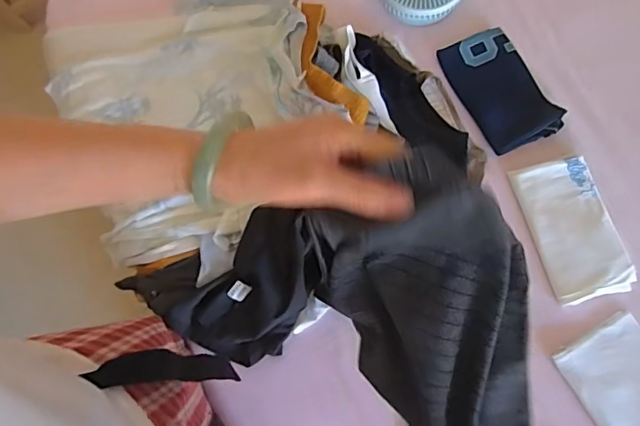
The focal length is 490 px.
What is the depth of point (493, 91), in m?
0.92
